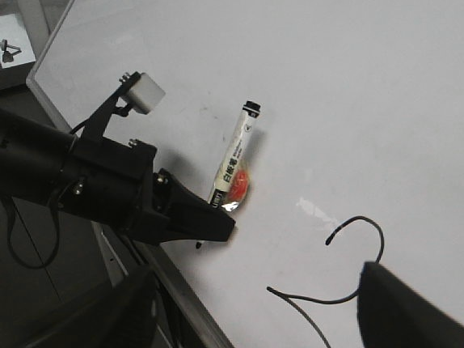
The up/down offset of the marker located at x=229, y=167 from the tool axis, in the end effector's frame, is 3.7 cm down.
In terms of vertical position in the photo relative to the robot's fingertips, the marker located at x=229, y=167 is further up.
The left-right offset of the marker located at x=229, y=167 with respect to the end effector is 2.6 cm left.
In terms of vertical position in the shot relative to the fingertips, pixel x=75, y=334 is further down.
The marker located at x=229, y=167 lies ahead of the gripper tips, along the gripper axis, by 23.1 cm.
